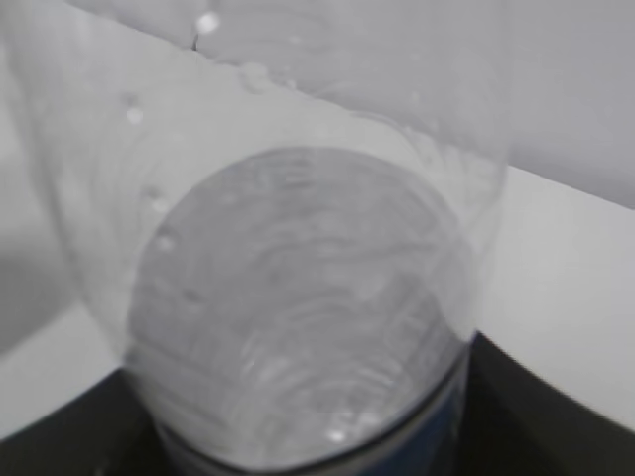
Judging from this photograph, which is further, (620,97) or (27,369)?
(620,97)

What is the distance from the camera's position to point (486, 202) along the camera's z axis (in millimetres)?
301

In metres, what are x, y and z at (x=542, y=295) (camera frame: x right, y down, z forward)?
(0.111, 0.037, 0.244)

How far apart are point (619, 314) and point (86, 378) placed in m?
0.241

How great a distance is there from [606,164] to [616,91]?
0.049 meters

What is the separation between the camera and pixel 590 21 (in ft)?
0.925

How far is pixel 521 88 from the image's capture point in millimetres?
325

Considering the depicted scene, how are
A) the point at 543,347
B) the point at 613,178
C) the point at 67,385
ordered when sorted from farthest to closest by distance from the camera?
the point at 613,178 > the point at 543,347 > the point at 67,385

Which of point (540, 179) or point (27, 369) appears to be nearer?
point (27, 369)

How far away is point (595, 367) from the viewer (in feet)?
0.695

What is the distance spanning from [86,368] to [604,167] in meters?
0.320

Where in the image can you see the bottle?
[298,198]

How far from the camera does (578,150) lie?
0.324m

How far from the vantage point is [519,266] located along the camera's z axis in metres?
0.260

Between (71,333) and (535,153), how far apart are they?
30.5cm

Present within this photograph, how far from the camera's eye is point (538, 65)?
312 millimetres

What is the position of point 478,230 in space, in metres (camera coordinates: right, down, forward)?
(0.091, 0.006, 0.281)

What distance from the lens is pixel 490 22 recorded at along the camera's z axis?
311mm
